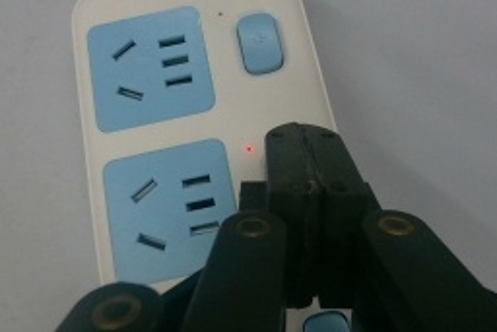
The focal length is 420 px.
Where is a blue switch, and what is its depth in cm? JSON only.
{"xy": [261, 45], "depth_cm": 12.1}
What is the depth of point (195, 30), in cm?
12.4
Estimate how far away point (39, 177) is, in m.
0.146
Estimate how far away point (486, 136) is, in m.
0.141
